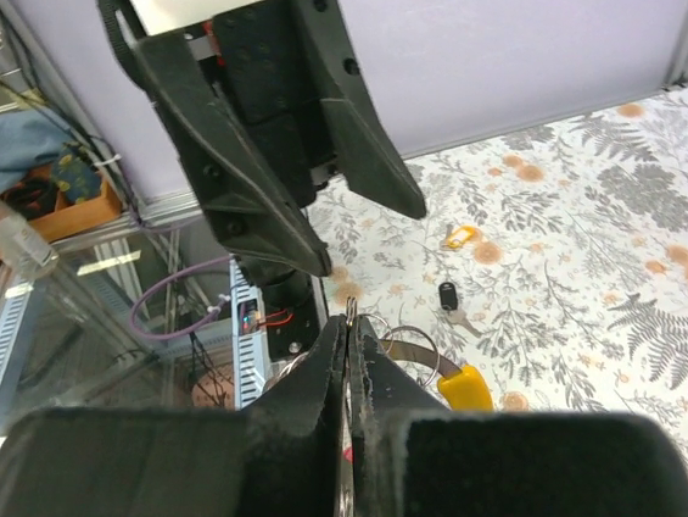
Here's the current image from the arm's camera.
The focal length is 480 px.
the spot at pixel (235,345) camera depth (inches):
24.9
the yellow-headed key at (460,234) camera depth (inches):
27.1
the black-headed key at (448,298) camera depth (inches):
24.2
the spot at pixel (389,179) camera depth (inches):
8.3
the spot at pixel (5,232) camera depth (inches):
28.5
